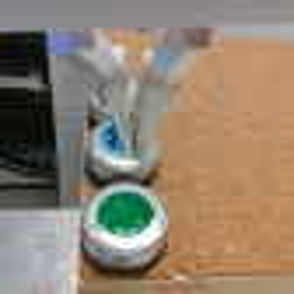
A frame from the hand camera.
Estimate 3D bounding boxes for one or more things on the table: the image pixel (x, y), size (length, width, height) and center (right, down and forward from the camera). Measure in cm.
silver green round button: [124, 225], [6.4, 6.1, 3.7], [-1.8, 6.7, 29.2] cm

